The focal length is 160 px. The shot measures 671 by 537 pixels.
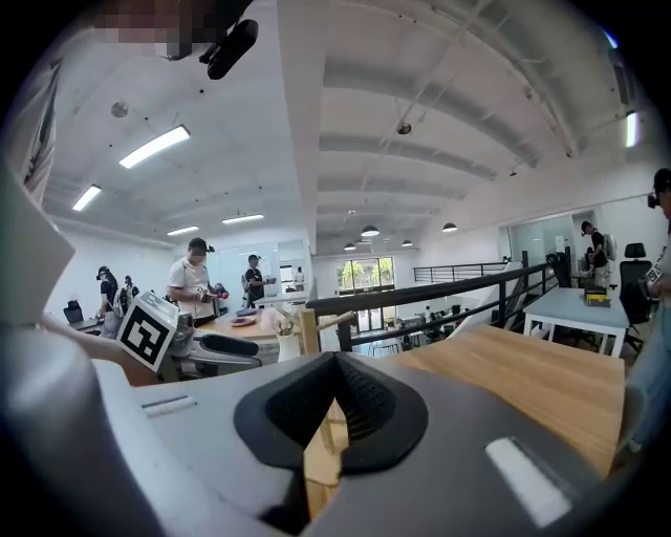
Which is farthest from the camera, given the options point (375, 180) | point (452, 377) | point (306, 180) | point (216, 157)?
point (375, 180)

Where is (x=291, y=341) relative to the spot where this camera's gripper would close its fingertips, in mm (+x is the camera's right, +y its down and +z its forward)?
(-139, 180, 400)

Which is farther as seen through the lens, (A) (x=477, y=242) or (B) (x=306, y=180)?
(A) (x=477, y=242)

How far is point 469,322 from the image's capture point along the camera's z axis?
253.1 cm

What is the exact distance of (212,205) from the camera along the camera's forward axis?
393.0 centimetres

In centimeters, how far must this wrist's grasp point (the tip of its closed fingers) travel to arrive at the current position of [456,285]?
110.2

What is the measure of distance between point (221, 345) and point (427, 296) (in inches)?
37.47

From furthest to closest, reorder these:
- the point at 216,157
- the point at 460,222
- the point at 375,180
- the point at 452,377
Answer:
the point at 460,222 → the point at 375,180 → the point at 216,157 → the point at 452,377

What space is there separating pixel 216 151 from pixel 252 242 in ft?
10.164

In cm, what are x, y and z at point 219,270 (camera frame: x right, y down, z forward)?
(-399.1, -10.1, 479.9)

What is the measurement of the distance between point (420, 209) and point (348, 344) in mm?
6995

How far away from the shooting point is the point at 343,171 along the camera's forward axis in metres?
3.757

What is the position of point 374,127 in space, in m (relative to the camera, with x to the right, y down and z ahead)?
(0.762, -2.795, 2.372)

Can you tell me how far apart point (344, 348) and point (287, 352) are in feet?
1.260

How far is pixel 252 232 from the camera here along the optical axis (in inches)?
197.16

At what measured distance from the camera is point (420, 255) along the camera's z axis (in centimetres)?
735.8

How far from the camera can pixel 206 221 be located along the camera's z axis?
4584mm

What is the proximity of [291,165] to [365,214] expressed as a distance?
10.816 ft

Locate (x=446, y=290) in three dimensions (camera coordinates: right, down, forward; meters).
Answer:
(0.681, 0.104, 0.858)

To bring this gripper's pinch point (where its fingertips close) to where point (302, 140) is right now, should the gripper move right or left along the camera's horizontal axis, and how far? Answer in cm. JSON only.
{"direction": "left", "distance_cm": 23.9}

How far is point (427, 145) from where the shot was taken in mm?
2732

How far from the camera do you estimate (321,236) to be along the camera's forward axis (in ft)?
21.532

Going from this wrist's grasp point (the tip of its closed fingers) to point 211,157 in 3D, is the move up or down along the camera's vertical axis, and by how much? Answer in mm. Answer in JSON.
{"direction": "up", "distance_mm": 2527}

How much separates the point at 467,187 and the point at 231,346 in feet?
22.765

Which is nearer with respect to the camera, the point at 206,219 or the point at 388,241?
the point at 206,219

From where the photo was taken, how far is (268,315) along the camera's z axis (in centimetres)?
48.5

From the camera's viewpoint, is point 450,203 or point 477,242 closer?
point 477,242
